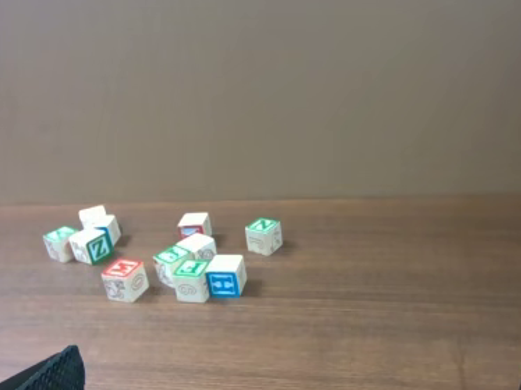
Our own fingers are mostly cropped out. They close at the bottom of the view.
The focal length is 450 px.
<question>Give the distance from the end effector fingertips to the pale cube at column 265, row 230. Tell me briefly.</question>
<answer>Something like 40.6 cm.</answer>
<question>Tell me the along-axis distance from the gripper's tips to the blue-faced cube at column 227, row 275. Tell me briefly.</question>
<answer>29.3 cm.</answer>
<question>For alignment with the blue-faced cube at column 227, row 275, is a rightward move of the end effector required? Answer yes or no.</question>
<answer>No.</answer>
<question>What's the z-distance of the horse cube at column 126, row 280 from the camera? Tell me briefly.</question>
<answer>Approximately 43.5 cm.</answer>
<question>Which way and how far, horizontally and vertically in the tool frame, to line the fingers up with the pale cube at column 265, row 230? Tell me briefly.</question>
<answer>Shift 4.3 cm left and 15.5 cm down.</answer>
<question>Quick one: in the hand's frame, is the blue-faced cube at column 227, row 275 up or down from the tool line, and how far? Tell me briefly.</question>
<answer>It's 16.2 cm down in the gripper's frame.</answer>
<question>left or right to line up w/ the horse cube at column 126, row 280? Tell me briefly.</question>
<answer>Confirmed: left.</answer>
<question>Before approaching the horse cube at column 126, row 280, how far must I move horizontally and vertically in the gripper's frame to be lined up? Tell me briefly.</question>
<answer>The gripper should go 17.2 cm left and 17.1 cm down.</answer>
